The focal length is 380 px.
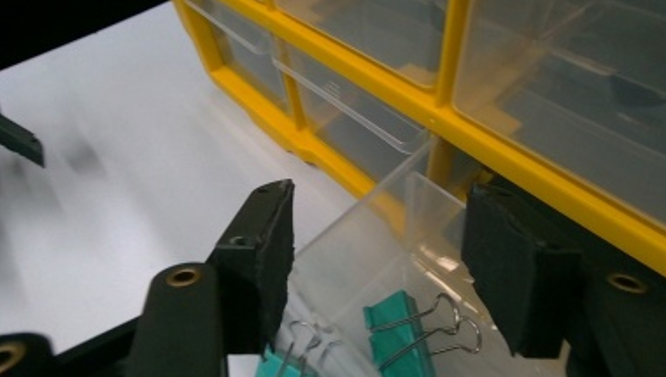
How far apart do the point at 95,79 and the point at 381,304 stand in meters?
0.385

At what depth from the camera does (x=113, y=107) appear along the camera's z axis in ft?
1.214

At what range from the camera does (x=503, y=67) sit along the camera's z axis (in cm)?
12.5

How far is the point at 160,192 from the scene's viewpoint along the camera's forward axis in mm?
301

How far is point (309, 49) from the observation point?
0.654 ft

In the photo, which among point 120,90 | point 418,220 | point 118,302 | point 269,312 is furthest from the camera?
point 120,90

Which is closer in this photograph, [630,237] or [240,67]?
[630,237]

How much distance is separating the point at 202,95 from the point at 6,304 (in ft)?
0.717

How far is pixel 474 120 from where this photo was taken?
0.143 meters

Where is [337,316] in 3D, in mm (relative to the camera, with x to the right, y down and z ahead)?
(3, 76, 228)

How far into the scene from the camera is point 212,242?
26.8 cm

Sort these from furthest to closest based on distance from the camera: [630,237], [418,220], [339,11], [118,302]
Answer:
[118,302] > [418,220] > [339,11] > [630,237]

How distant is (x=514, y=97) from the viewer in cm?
12.7

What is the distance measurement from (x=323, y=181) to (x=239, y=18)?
12.6cm

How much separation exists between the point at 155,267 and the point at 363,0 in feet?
0.706

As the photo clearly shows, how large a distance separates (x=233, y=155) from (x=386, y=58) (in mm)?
186

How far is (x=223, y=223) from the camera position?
10.88 inches

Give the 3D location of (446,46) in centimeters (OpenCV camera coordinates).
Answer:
(4.0, -5.0, 13.1)

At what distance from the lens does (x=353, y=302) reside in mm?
231

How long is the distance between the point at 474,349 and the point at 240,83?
270 mm

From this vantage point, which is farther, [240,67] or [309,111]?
[240,67]

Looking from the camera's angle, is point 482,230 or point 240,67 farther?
point 240,67

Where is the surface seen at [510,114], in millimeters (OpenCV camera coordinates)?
(62, -26, 131)
